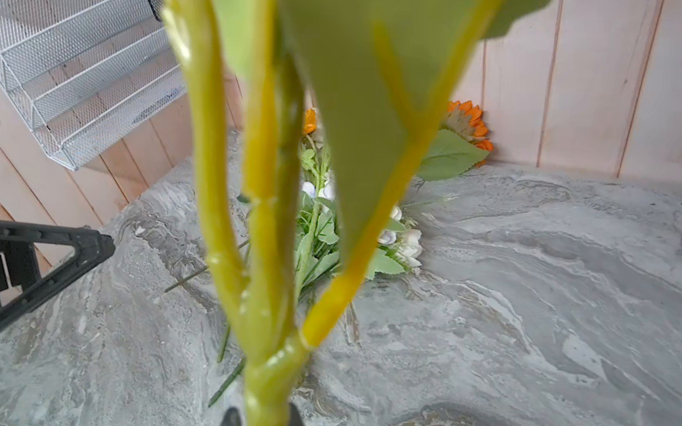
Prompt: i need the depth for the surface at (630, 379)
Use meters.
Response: 0.340

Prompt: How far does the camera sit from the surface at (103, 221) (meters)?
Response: 0.689

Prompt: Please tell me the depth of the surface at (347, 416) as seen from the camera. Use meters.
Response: 0.338

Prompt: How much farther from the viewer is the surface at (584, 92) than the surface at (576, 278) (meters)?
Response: 0.083

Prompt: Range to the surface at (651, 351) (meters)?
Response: 0.353

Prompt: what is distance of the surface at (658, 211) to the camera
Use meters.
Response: 0.454

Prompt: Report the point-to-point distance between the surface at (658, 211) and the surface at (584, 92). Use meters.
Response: 0.136

